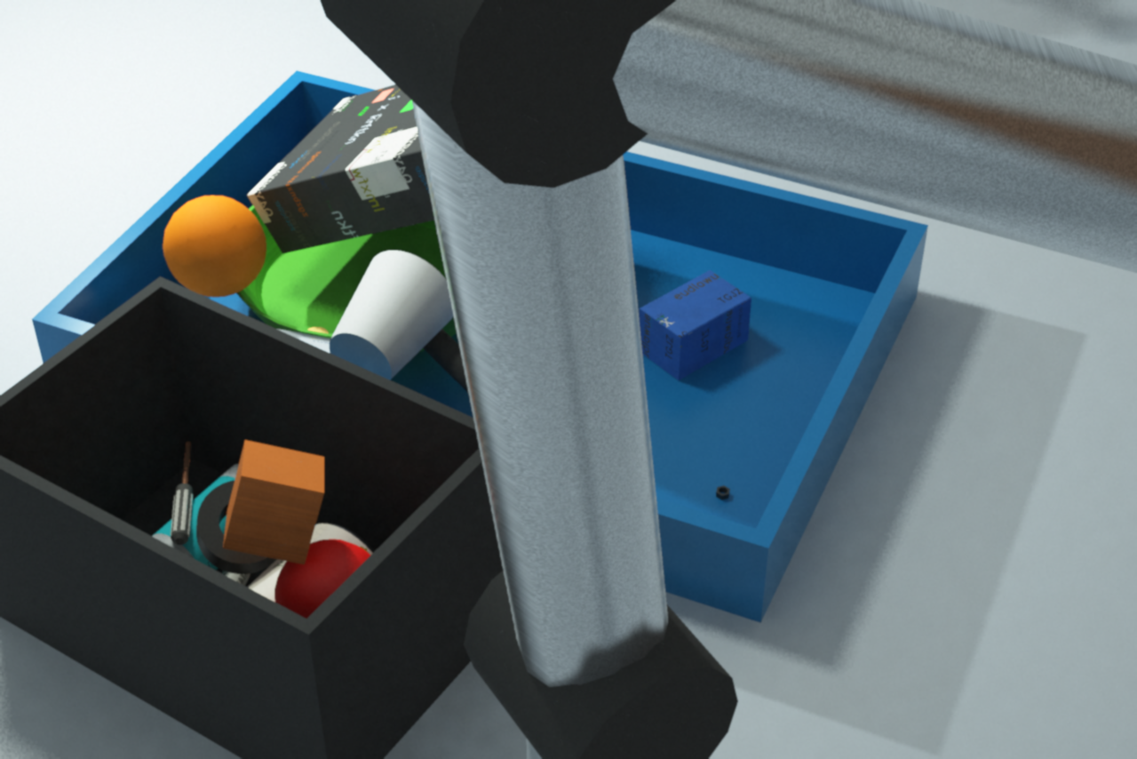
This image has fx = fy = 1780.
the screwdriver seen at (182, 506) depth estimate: 124 cm.
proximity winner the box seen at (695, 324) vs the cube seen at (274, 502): The cube.
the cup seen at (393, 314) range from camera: 133 cm.
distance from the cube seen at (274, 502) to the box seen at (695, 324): 45 cm.
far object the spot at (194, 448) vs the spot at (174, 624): The spot at (194, 448).
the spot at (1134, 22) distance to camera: 186 cm.
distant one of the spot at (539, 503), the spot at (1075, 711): The spot at (1075, 711).
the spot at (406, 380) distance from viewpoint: 143 cm.
